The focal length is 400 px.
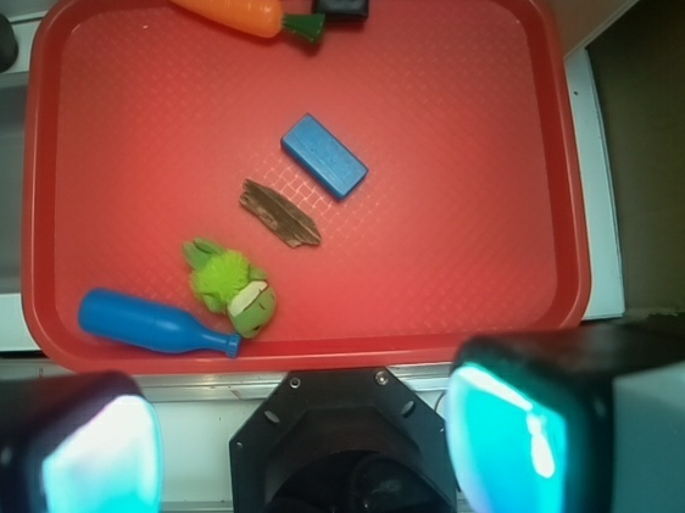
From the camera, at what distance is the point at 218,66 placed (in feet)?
0.947

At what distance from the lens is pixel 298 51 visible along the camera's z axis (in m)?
0.295

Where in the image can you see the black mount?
(346,449)

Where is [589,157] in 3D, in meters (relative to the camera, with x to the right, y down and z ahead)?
(0.193, -0.077, 0.317)

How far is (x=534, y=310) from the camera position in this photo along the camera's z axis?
0.981 feet

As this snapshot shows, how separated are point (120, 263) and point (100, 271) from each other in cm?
1.5

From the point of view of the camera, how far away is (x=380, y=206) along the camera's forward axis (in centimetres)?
29.3

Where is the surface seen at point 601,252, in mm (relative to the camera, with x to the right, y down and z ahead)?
(199, -3, 313)

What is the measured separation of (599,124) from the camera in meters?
0.320

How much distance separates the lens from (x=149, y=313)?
0.807ft

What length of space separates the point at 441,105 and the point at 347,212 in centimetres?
10.8

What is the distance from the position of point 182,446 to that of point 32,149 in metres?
0.237

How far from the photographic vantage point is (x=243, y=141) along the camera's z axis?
28.7 centimetres

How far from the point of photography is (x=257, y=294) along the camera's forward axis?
258 millimetres

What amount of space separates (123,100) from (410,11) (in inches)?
8.99
